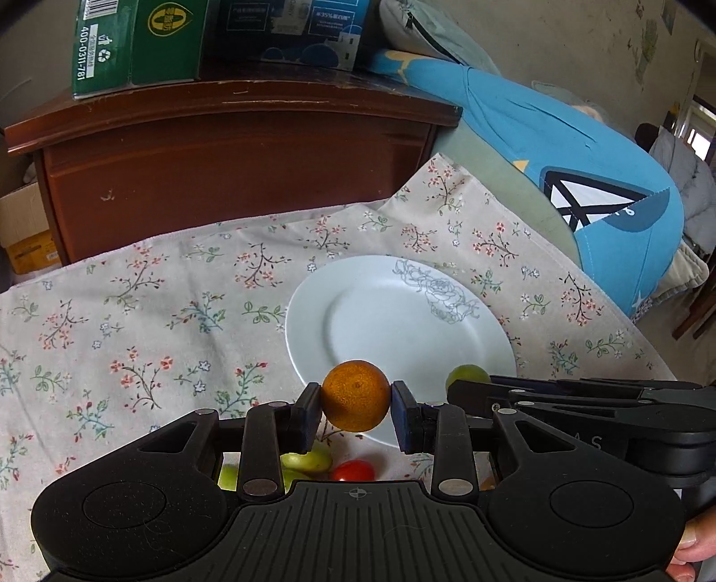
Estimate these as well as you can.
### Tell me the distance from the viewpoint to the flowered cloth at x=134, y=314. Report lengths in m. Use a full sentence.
The camera is separated from the flowered cloth at x=134, y=314 by 0.238 m.

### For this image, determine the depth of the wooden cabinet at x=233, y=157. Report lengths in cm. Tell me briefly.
The depth of the wooden cabinet at x=233, y=157 is 28.4 cm.

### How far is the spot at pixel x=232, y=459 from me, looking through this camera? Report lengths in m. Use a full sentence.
The camera is separated from the spot at pixel x=232, y=459 by 0.178 m.

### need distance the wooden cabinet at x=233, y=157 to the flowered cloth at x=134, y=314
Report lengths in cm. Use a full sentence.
Measured point to point, the wooden cabinet at x=233, y=157 and the flowered cloth at x=134, y=314 are 17.2 cm apart.

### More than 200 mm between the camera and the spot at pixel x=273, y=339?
yes

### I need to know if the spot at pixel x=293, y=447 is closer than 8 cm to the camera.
no

